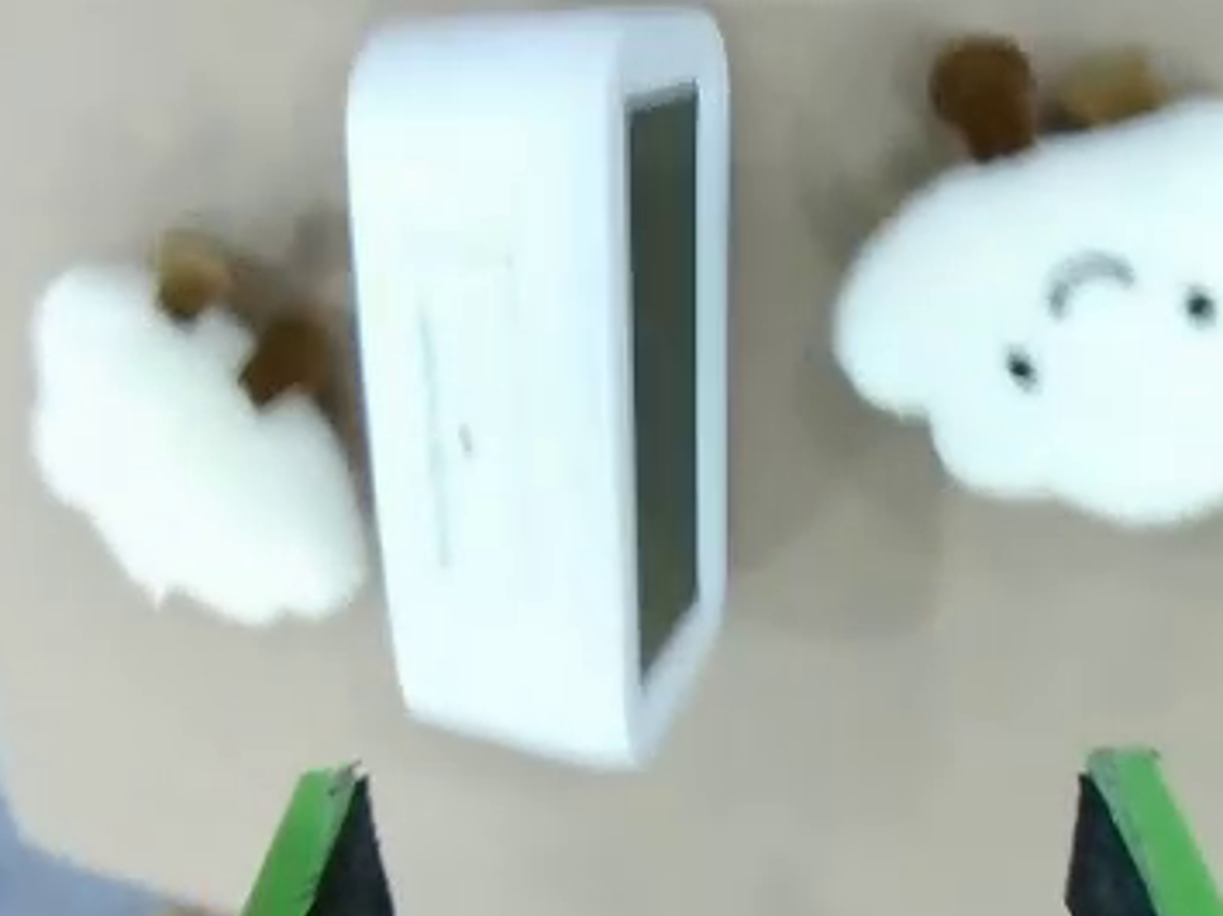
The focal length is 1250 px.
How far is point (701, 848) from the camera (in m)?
0.319
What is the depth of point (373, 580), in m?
0.313
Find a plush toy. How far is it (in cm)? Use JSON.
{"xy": [1128, 315], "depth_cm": 19.8}
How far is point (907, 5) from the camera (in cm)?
23.4
